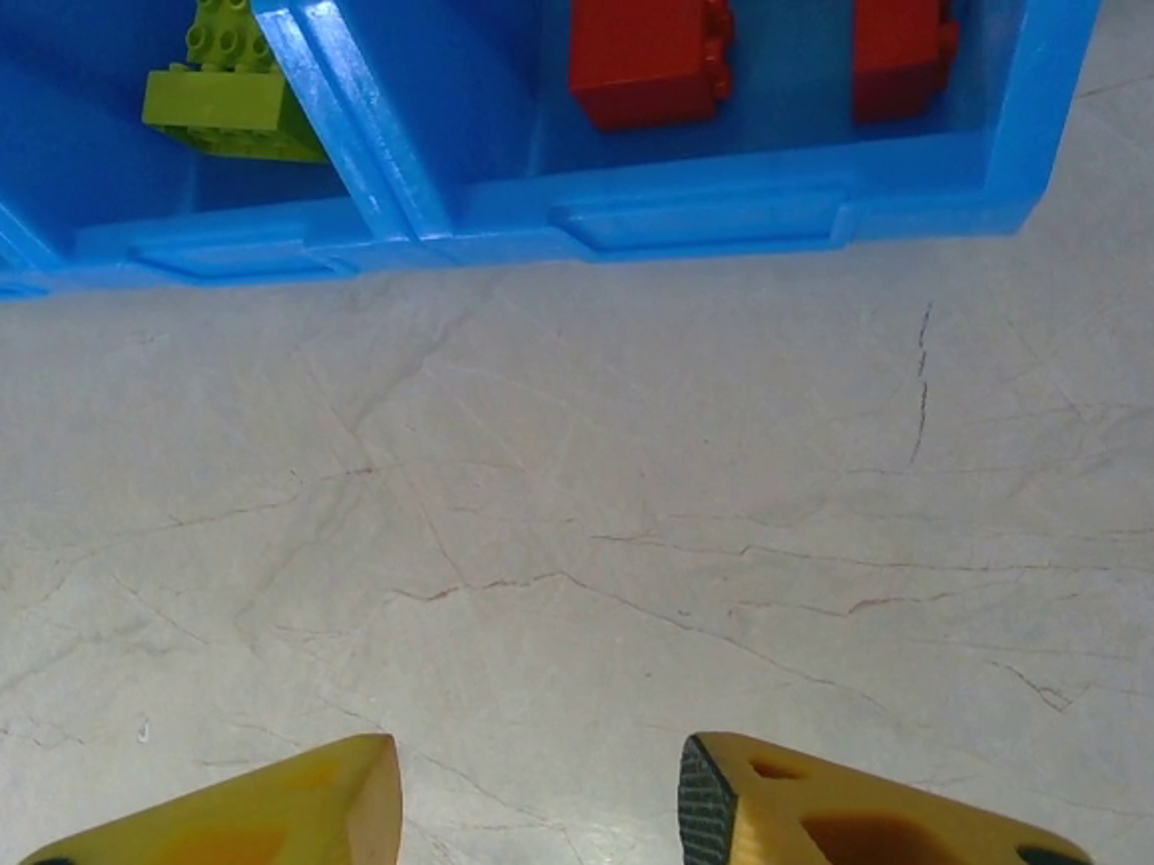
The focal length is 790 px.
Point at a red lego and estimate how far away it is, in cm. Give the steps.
Pixel: (646, 58)
Endpoints: (571, 65), (728, 65)
Size in the image = 728 - 571 = 157 px
Real size ≈ 4.4 cm
Depth = focal length × real size / size in the image = 790 × 4.4 / 157 = 22.1 cm
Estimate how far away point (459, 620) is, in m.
0.28
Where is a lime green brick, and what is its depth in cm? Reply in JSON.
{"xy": [230, 108], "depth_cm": 27.1}
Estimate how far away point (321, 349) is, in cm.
29.9
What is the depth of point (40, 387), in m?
0.36
